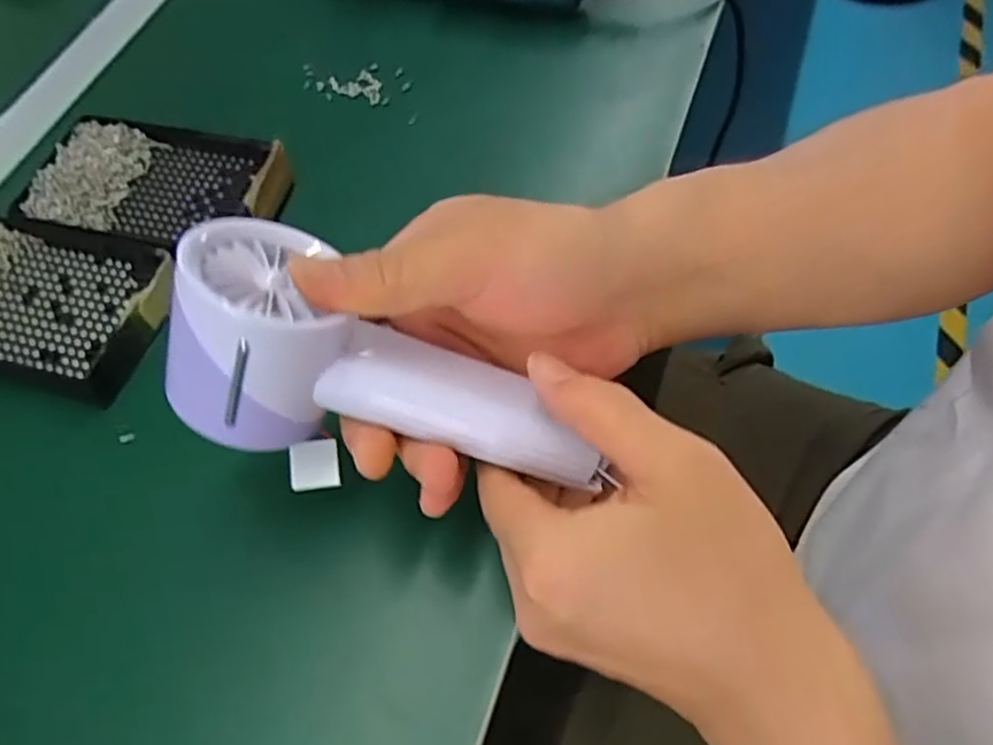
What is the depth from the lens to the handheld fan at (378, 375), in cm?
26.8
